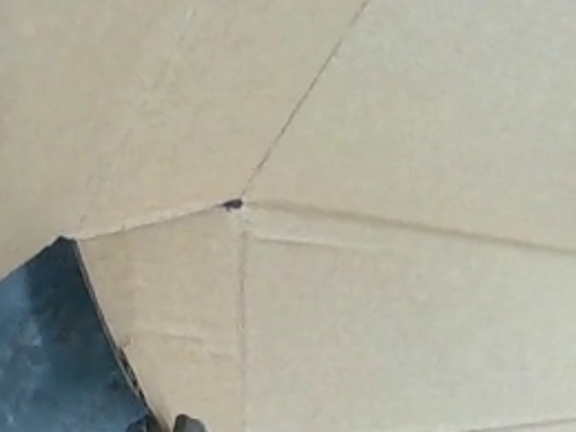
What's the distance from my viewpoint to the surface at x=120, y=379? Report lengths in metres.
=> Around 0.179 m.
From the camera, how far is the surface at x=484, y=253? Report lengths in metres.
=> About 0.272 m.
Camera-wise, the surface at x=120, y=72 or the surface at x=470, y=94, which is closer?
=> The surface at x=120, y=72, I think.
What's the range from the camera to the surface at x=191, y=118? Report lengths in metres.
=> The surface at x=191, y=118 sits about 0.168 m away.
